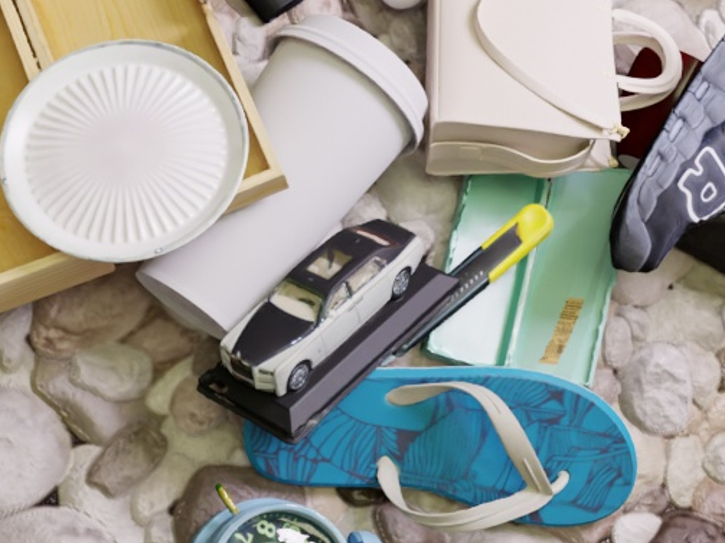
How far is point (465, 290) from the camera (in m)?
0.975
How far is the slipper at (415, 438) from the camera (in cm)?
93.5
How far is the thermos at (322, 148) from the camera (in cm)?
93.9
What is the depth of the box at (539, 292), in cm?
102.1
